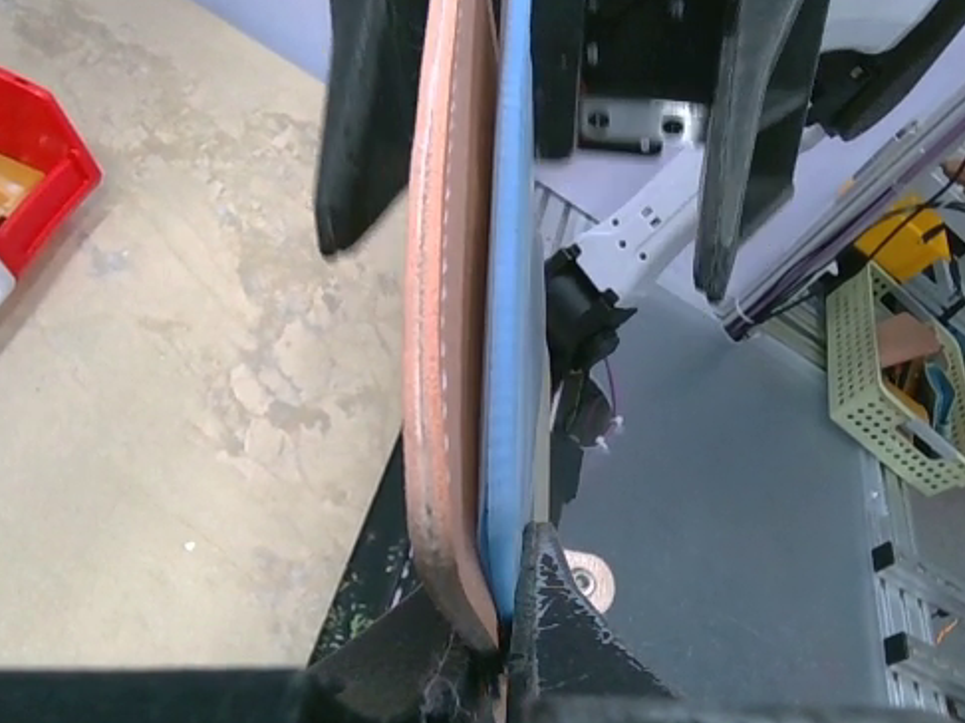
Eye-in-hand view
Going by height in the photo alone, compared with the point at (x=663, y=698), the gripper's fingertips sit higher.
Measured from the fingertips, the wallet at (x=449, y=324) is 7 cm away.
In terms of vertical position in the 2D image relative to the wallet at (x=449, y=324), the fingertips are further down.
